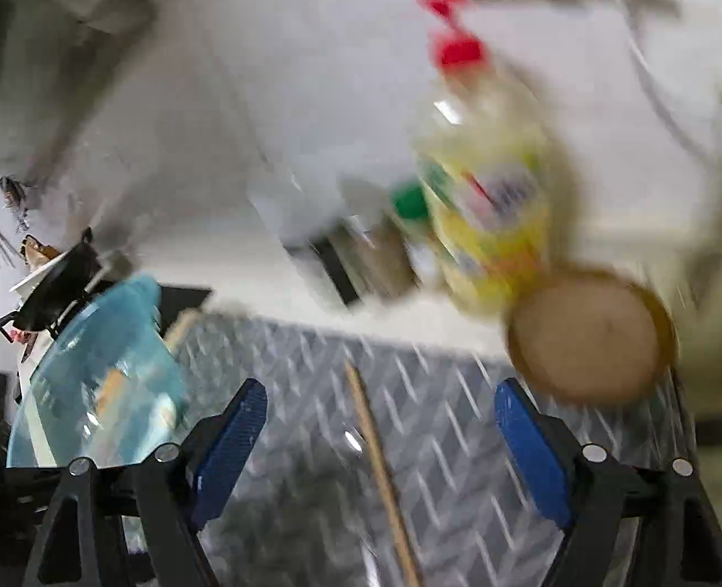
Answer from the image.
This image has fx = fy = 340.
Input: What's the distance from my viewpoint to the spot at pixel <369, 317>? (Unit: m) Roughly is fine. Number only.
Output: 0.35
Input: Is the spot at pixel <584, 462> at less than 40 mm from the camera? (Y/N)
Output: N.
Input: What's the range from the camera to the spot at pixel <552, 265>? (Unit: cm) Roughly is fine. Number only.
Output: 27
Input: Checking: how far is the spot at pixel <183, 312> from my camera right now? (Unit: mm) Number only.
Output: 487
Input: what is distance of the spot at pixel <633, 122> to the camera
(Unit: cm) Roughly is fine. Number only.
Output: 19
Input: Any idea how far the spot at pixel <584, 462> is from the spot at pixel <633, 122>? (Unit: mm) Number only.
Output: 276
